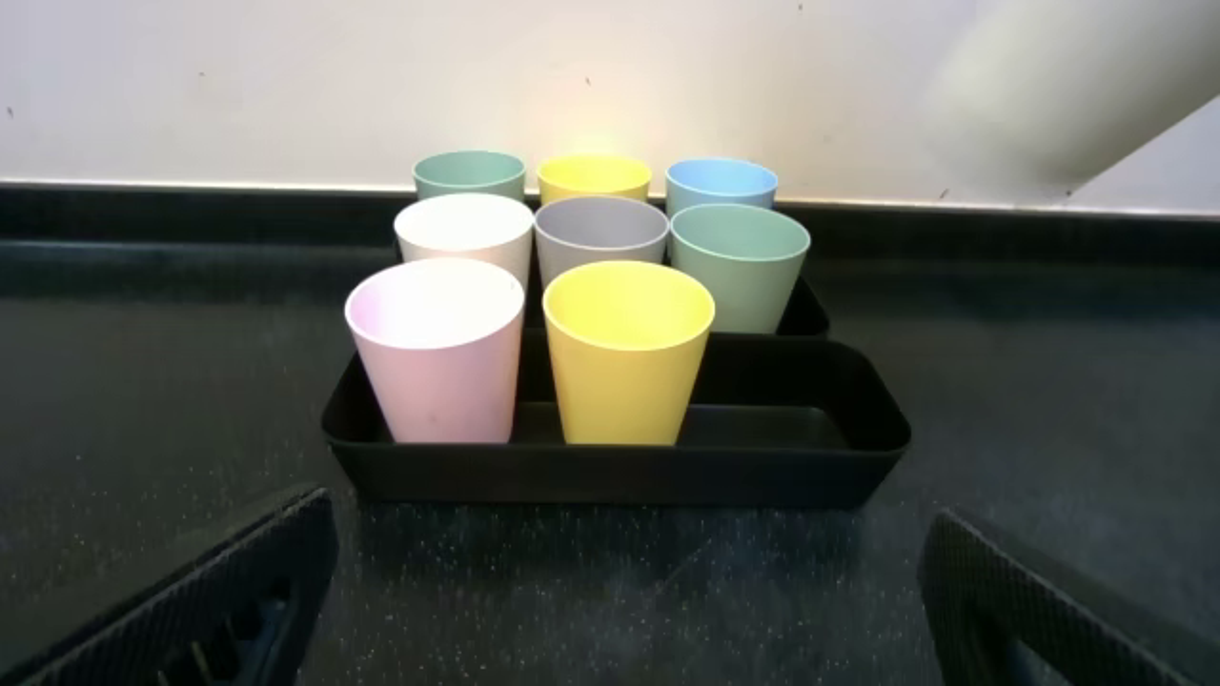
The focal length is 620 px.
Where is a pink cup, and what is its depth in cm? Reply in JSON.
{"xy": [433, 307], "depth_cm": 29.3}
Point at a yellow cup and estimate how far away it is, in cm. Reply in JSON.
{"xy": [630, 311], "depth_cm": 30.2}
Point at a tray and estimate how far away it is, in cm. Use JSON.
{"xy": [786, 464], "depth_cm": 26.4}
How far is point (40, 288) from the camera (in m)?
0.443
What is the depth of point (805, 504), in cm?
28.3
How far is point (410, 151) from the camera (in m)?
0.486
